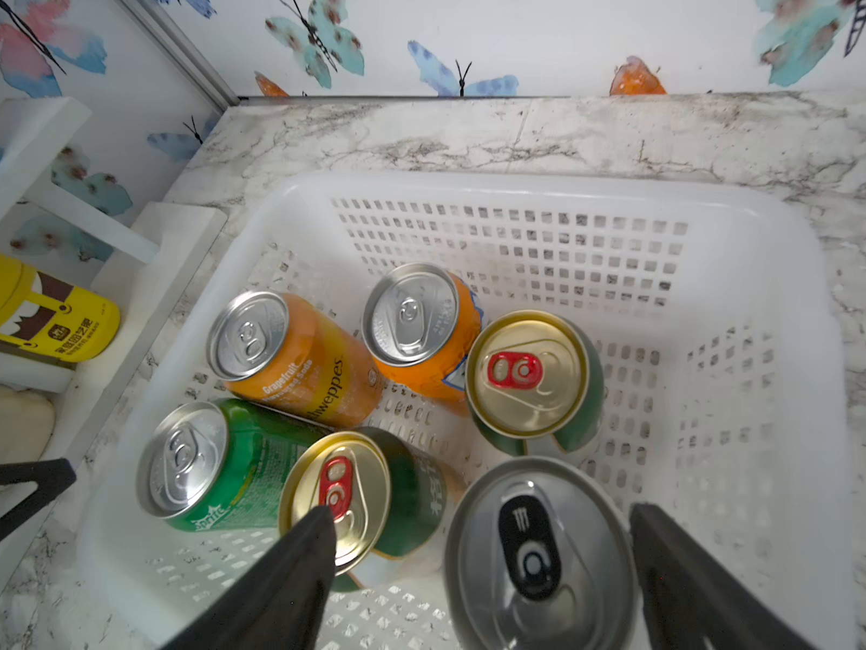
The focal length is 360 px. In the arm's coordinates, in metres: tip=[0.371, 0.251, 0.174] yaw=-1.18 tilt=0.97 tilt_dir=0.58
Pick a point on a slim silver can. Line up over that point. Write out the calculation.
Slim silver can: at (538, 551)
Going straight down, the gripper lands at: (486, 530)
Error right in the picture: about 0.016 m
Error up in the picture: about -0.004 m
Picture right, in the arm's axes = (cos(yaw), sin(yaw)) = (cos(-1.18), sin(-1.18)) = (0.381, -0.925)
Picture up, in the arm's axes = (-sin(yaw), cos(yaw)) = (0.925, 0.381)
Move = error right * picture right + error up * picture up = 0.016 * (0.381, -0.925) + (-0.004) * (0.925, 0.381) = (0.002, -0.016) m
New position = tip + move = (0.371, 0.251) + (0.002, -0.016) = (0.373, 0.235) m
Distance to move = sqrt(0.002^2 + (-0.016)^2) = 0.016 m
Lined up before the move (within 0.02 m)? 0.016 < 0.02, so yes
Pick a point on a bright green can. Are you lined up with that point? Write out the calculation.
Bright green can: at (204, 466)
Going straight down, the gripper lands at: (486, 530)
Error right in the picture: about -0.152 m
Error up in the picture: about 0.024 m
Picture right, in the arm's axes = (cos(yaw), sin(yaw)) = (cos(-1.18), sin(-1.18)) = (0.381, -0.925)
Picture up, in the arm's axes = (-sin(yaw), cos(yaw)) = (0.925, 0.381)
Move = error right * picture right + error up * picture up = -0.152 * (0.381, -0.925) + 0.024 * (0.925, 0.381) = (-0.036, 0.150) m
New position = tip + move = (0.371, 0.251) + (-0.036, 0.150) = (0.335, 0.401) m
Distance to move = sqrt((-0.036)^2 + 0.150^2) = 0.154 m
Lined up (within 0.02 m)? 0.154 >= 0.02, so no
